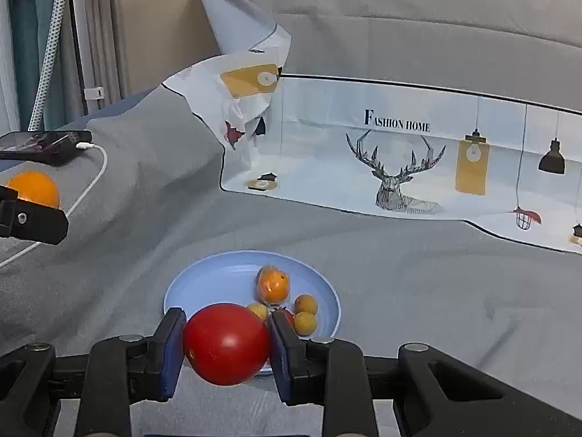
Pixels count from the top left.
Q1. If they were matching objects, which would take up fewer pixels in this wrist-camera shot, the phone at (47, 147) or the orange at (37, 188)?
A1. The phone.

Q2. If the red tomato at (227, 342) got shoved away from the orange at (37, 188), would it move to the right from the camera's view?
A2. Yes.

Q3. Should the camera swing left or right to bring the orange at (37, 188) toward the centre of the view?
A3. Left.

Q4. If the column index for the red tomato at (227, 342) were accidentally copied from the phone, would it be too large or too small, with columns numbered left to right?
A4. Too small.

